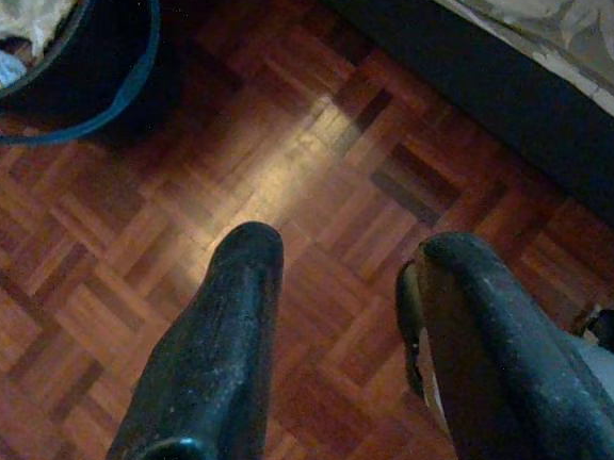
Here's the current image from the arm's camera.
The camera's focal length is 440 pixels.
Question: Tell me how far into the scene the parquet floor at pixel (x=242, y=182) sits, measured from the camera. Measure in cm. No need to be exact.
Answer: 70 cm

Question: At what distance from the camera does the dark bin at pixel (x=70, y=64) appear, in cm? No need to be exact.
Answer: 45 cm

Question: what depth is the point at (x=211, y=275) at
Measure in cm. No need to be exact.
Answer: 8 cm

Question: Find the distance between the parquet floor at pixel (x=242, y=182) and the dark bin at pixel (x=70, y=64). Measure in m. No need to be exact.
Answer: 0.30 m

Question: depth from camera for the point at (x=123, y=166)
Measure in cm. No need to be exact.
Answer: 72 cm

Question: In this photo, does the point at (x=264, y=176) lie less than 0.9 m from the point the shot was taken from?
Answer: yes

